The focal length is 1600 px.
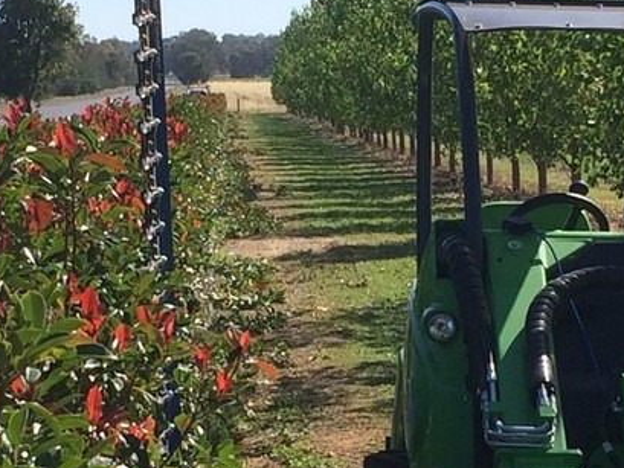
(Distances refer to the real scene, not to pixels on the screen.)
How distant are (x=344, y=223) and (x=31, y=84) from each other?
20516mm

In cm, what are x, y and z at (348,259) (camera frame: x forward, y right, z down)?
(2069, 47, 34)

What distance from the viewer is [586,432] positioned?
19.0ft

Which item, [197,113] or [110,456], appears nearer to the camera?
[110,456]

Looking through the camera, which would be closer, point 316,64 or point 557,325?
point 557,325

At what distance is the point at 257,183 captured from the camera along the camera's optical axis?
33.8 metres

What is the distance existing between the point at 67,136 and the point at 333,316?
9528 millimetres

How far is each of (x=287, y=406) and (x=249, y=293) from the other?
2.11 m

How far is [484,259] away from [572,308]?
1.21 feet

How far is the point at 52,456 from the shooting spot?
2988mm

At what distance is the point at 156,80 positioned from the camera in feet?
20.9

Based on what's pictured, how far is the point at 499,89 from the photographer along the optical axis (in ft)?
62.5

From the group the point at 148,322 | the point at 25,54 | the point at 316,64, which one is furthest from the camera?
the point at 316,64

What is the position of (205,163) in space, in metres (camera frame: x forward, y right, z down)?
(17.52, -1.17, -0.76)

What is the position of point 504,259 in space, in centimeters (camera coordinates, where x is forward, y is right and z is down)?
(594, 71, 10)

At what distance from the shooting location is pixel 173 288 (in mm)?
6228

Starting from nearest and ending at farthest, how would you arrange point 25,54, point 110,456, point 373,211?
1. point 110,456
2. point 373,211
3. point 25,54

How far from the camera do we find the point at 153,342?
456cm

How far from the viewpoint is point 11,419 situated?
2893 mm

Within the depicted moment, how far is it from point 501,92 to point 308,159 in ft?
95.7

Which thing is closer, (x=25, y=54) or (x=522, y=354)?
(x=522, y=354)

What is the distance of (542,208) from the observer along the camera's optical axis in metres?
6.52

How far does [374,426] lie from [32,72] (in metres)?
36.3
